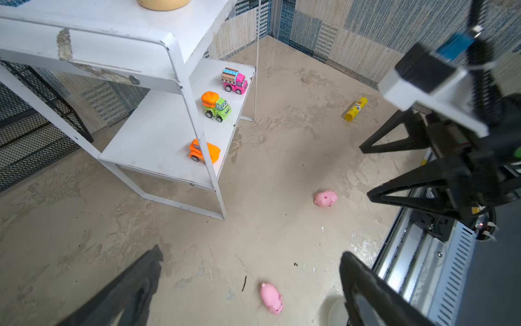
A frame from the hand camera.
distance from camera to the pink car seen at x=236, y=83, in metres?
around 0.356m
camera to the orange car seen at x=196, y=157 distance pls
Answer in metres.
around 0.286m
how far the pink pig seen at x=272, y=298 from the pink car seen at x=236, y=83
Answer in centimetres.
around 37.3cm
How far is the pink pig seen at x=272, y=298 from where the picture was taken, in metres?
around 0.318m
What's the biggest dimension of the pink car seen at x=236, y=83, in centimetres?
around 5.2cm
